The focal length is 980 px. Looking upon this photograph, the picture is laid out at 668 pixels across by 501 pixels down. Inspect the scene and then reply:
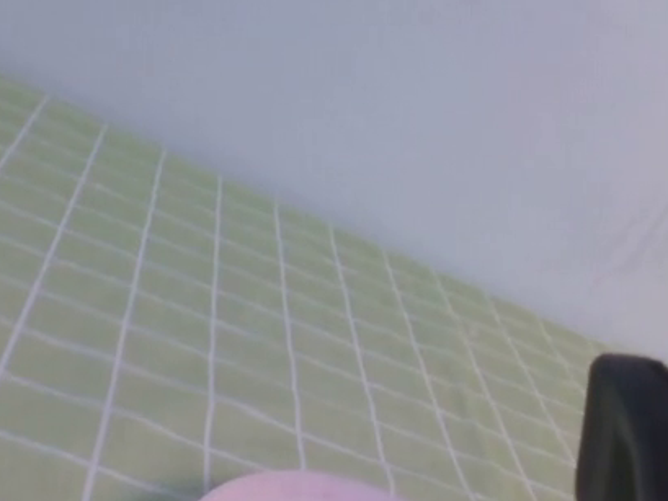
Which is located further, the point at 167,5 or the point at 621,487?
the point at 167,5

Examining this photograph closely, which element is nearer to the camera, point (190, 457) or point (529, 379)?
point (190, 457)

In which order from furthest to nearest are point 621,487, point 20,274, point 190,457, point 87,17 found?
point 87,17 → point 20,274 → point 190,457 → point 621,487

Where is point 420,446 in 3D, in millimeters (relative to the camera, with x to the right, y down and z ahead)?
(44, 101, 516)

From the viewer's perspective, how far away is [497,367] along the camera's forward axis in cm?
65.2

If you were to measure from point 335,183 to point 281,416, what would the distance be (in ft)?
0.99

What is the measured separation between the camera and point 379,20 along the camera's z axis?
0.69 metres

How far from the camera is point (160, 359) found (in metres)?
0.47

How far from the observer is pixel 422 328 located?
65.4 centimetres

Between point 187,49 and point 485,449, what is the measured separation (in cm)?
35.4

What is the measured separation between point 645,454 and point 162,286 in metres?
0.47

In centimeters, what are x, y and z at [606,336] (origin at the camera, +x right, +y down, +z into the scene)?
(21.8, 6.9, 80.5)

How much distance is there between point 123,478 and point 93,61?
405 mm

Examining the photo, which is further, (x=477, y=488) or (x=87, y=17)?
(x=87, y=17)

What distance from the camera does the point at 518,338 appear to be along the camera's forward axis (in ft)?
2.36

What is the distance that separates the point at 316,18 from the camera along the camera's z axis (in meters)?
0.69

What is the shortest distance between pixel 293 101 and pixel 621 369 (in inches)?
24.75

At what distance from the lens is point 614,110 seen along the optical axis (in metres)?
0.73

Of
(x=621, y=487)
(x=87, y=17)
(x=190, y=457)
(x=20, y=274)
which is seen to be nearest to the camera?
(x=621, y=487)

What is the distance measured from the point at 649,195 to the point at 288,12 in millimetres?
306

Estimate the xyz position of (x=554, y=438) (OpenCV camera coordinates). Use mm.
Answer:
(130, 111, 596)

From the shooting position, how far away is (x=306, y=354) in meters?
0.55

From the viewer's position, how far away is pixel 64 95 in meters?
0.71
